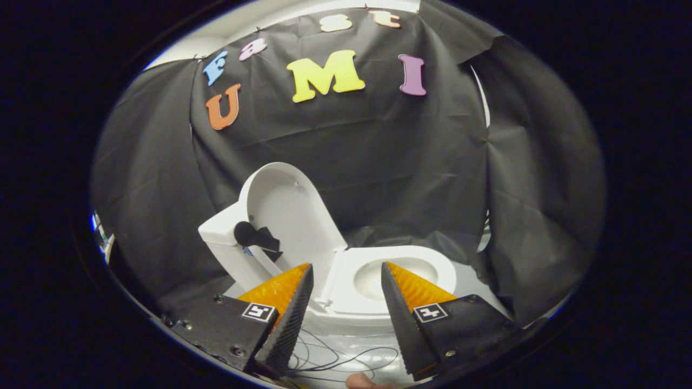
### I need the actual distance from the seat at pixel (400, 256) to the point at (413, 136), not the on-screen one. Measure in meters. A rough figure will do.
The distance is about 0.70 meters.

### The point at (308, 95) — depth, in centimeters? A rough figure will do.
The point at (308, 95) sits about 73 centimeters away.

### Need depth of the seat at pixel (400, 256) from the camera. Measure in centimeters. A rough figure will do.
That's 52 centimeters.

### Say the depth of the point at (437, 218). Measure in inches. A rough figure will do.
39 inches or so.

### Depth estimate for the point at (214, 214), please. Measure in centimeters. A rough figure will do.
The point at (214, 214) sits about 98 centimeters away.

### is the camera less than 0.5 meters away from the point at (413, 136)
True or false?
false

